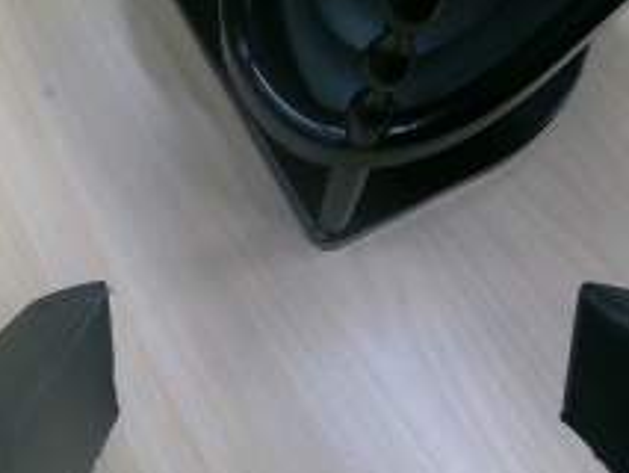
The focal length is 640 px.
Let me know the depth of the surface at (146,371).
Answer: 11.9 in.
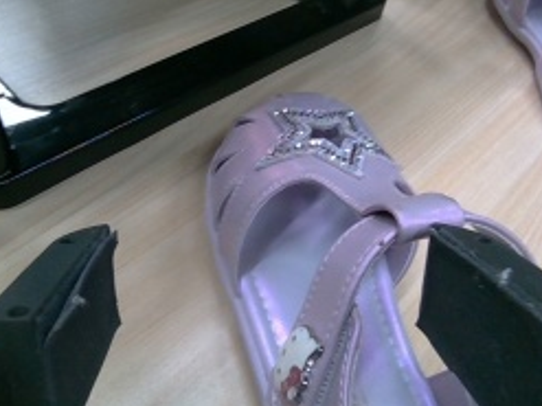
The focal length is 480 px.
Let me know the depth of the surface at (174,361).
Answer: 6.0 in.
